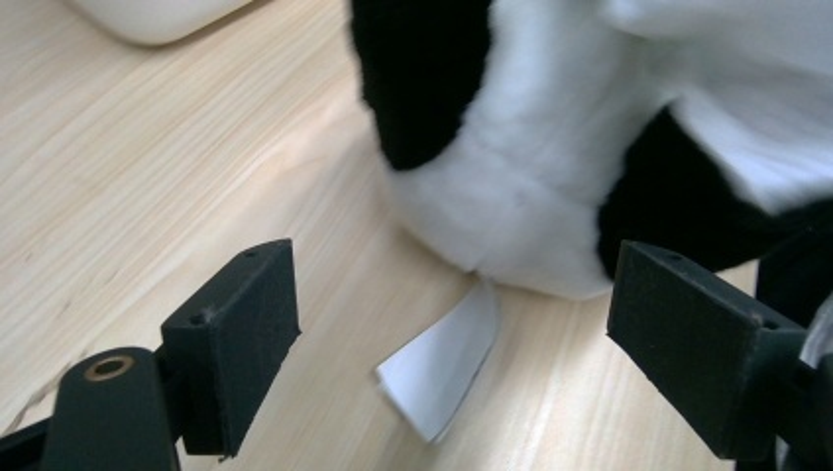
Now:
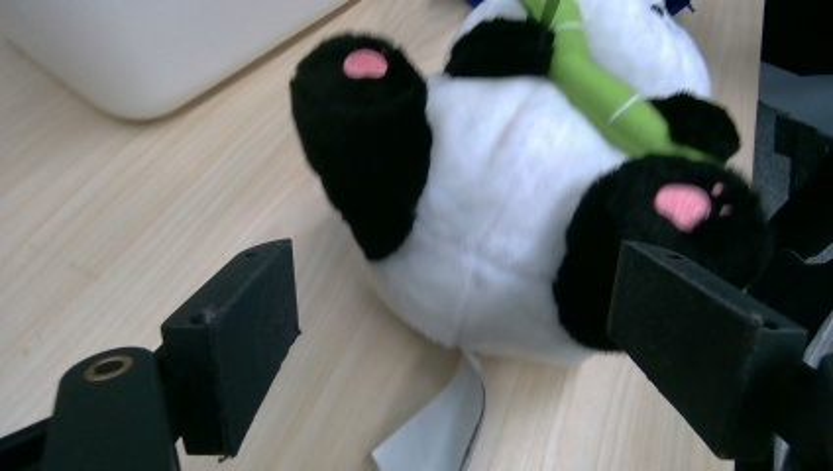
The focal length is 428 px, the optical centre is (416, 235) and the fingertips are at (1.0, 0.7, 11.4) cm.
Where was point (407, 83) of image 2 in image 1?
out of view
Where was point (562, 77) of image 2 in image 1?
out of view
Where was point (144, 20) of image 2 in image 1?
out of view
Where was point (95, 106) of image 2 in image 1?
[105, 30]
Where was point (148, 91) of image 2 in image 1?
[159, 17]
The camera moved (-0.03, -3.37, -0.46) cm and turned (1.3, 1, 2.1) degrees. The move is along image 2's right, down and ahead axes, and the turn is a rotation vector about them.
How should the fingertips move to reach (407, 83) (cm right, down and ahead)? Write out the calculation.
In image 1: out of view, so can't triangulate
Depth ≈ 13.8 cm
Right of the camera = (x - centre x) × depth / focal length = (407 - 416) × 13.8 / 428 = -0.3 cm
Down from the camera = (y - centre y) × depth / focal length = (83 - 235) × 13.8 / 428 = -4.9 cm
Offset = (right, down, depth) - fingertips = (-0.3, -4.9, 13.8) - (1.0, 0.7, 11.4) = (-1.3, -5.6, 2.4) cm
Between the fingers? no
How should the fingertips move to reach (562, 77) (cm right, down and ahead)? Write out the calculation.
In image 1: out of view, so can't triangulate
Depth ≈ 16.1 cm
Right of the camera = (x - centre x) × depth / focal length = (562 - 416) × 16.1 / 428 = 5.5 cm
Down from the camera = (y - centre y) × depth / focal length = (77 - 235) × 16.1 / 428 = -5.9 cm
Offset = (right, down, depth) - fingertips = (5.5, -5.9, 16.1) - (1.0, 0.7, 11.4) = (4.5, -6.6, 4.7) cm
Between the fingers? no
